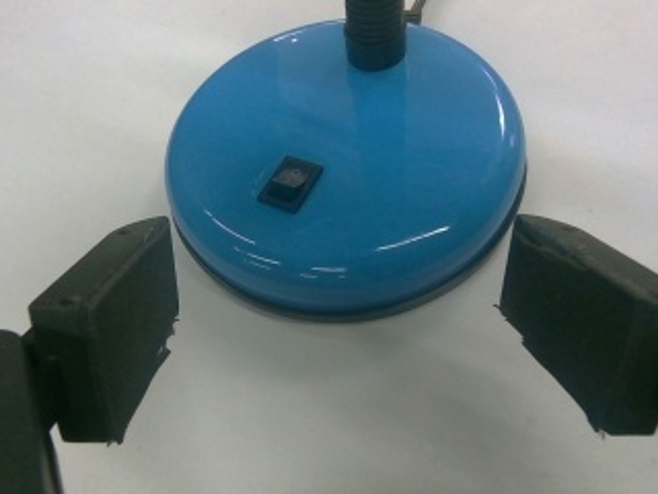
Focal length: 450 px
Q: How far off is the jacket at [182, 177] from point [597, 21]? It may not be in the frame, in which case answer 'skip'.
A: skip
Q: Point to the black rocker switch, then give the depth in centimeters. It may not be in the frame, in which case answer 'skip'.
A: [290, 184], 15.3 centimeters
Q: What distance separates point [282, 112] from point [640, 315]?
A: Around 13.8 centimeters.
